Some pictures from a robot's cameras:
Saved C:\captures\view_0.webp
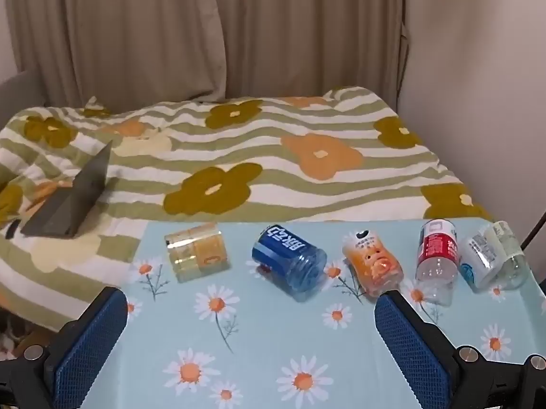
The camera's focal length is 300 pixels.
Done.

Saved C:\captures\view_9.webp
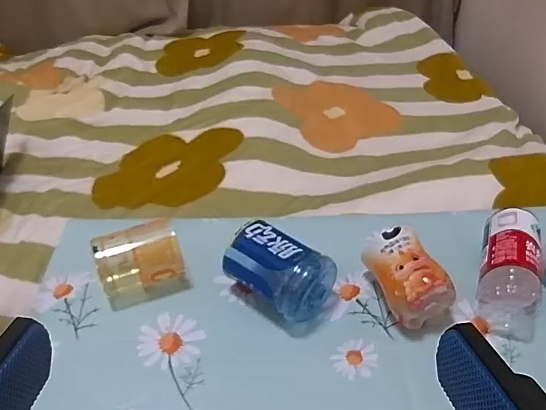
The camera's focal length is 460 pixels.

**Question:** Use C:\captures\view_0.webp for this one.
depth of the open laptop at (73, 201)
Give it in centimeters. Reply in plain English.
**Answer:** Around 69.6 cm.

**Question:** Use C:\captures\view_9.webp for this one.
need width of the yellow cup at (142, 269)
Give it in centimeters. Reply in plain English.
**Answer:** Best guess: 8.1 cm.

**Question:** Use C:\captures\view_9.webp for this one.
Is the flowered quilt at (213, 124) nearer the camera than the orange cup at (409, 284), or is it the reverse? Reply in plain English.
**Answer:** The orange cup sits closer.

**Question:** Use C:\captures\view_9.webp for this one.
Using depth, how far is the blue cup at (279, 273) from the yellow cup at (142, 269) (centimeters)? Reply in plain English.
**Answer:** The distance is about 12.6 cm.

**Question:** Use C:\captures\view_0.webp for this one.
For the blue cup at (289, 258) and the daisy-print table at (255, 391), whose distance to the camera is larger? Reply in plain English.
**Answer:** The farther one is the blue cup.

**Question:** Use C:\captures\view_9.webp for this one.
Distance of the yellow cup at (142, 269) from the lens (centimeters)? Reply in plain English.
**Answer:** It's 40.8 cm away.

